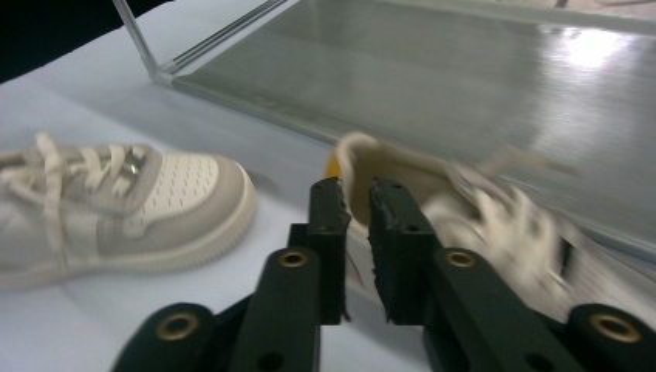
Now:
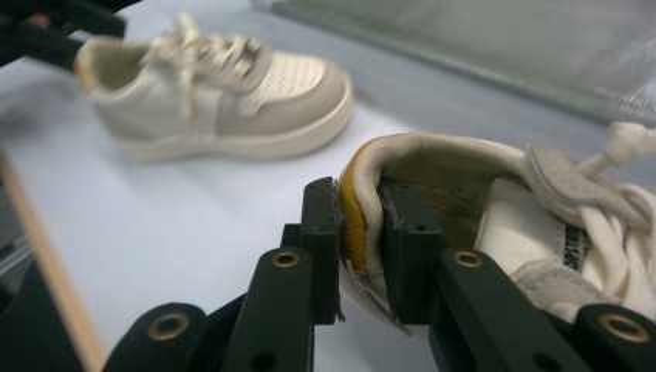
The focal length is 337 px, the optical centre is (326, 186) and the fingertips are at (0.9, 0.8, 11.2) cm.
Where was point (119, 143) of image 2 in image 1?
out of view
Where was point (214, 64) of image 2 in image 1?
[87, 185]
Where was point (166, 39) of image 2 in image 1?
[18, 170]
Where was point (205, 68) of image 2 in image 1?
[76, 192]
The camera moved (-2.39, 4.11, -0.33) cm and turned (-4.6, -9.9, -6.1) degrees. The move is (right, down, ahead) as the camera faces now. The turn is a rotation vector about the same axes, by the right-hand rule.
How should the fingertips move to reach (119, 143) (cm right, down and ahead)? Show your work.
In image 1: out of view, so can't triangulate
Estimated depth ~ 21.2 cm
Right of the camera = (x - centre x) * depth / focal length = (119 - 326) * 21.2 / 337 = -13.0 cm
Down from the camera = (y - centre y) * depth / focal length = (143 - 186) * 21.2 / 337 = -2.7 cm
From the fingertips = (right, down, depth) - fingertips = (-13.0, -2.7, 21.2) - (0.9, 0.8, 11.2) = (-13.9, -3.5, 10.0) cm
Would the fingertips close on that exact spot? no
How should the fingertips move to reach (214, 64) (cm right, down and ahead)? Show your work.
In image 1: (87, 185)
Lens distortion: small
With the camera's turn undone = (87, 185) rotated by (4.6, 9.9, 6.1) degrees = (167, 139)
Parallax in y = 139 - 64 = 75 px
Pixels from centre = 139 - 186 = -47 px
Depth = (focal length * move down - pixels from centre * move ahead) / parallax = (337 * 4.11 - (-47) * (-0.33)) / 75 = (1385.07 - 15.51) / 75 = 1369.56 / 75 = 18.3 cm
Right of the camera = (x - centre x) * depth / focal length = (214 - 326) * 18.3 / 337 = -6.1 cm
Down from the camera = (y - centre y) * depth / focal length = (64 - 186) * 18.3 / 337 = -6.6 cm
From the fingertips = (right, down, depth) - fingertips = (-6.1, -6.6, 18.3) - (0.9, 0.8, 11.2) = (-7.0, -7.4, 7.1) cm
Would the fingertips close on that exact spot? no
